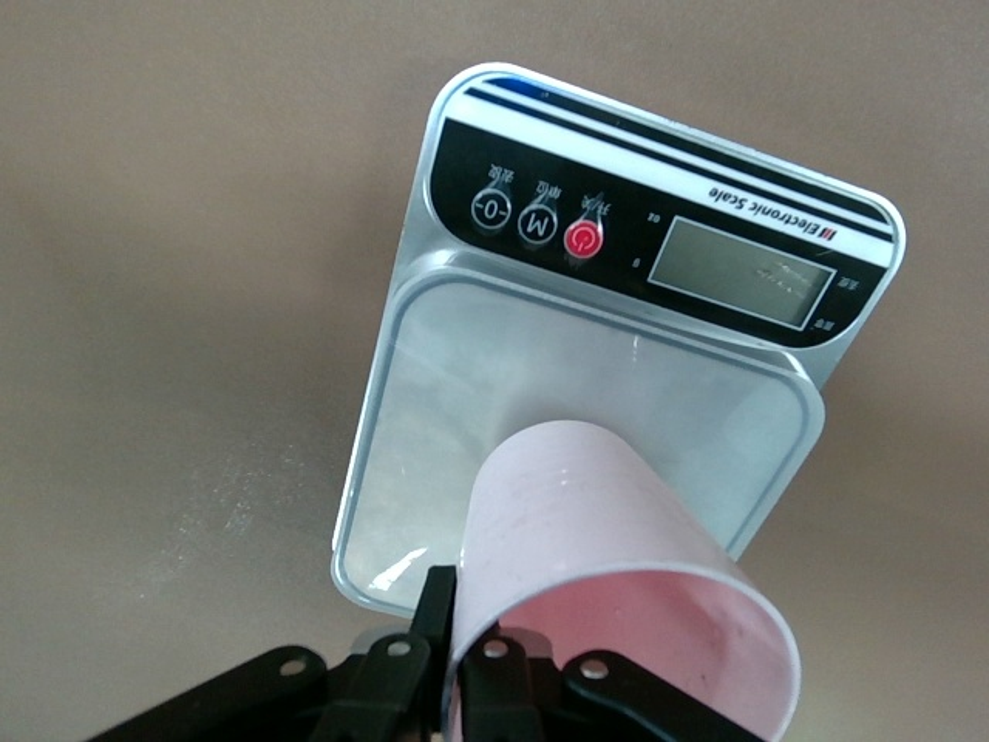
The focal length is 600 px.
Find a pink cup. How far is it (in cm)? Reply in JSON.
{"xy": [595, 518], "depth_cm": 15.0}
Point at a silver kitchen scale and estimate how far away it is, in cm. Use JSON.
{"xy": [510, 364], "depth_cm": 19.2}
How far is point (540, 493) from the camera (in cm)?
16.9
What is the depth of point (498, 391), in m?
0.197
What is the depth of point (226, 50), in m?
0.180
